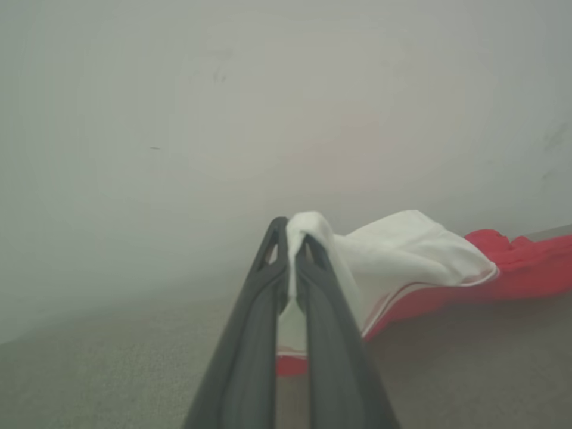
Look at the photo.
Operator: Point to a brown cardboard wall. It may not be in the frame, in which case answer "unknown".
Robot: unknown
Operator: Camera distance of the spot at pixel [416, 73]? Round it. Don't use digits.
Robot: forty-six centimetres
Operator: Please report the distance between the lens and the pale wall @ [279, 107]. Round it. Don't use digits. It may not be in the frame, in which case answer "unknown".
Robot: forty-five centimetres
